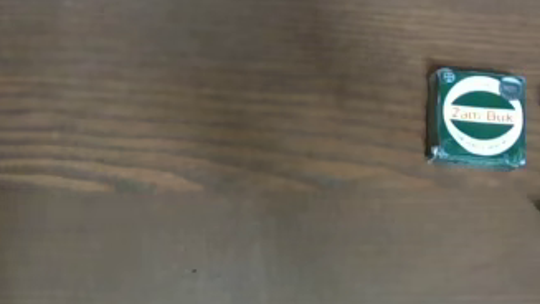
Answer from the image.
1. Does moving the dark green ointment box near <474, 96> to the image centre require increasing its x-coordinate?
No.
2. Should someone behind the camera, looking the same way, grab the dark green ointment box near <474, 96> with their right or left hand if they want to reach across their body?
Left.
